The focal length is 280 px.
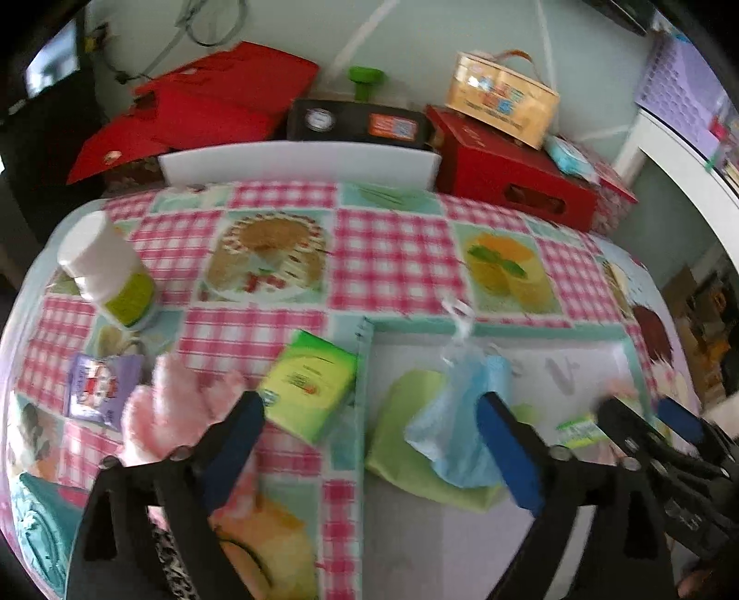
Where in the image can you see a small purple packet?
(99, 386)

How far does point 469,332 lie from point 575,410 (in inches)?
5.23

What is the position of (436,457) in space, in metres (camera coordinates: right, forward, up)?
(0.037, 0.139, -0.077)

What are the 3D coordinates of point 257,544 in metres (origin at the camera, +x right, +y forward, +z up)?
(-0.069, 0.124, -0.142)

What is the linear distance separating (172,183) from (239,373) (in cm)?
35.7

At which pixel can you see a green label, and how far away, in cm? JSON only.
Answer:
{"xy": [131, 299], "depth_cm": 16.1}

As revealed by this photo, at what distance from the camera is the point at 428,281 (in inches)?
9.69

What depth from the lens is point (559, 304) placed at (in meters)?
0.255

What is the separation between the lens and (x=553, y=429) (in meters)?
0.181

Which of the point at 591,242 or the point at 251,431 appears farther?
the point at 591,242

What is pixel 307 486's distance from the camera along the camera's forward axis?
151mm

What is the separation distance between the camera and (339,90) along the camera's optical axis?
462mm

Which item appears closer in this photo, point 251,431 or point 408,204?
point 251,431

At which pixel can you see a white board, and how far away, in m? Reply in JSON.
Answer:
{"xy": [300, 162], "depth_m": 0.323}

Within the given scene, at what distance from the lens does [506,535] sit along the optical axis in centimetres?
13.6

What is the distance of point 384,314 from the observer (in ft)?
0.732

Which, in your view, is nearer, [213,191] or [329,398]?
[329,398]

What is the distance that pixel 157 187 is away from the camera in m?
0.414

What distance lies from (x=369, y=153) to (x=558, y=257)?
27.5 centimetres

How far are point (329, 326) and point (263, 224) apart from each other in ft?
0.438
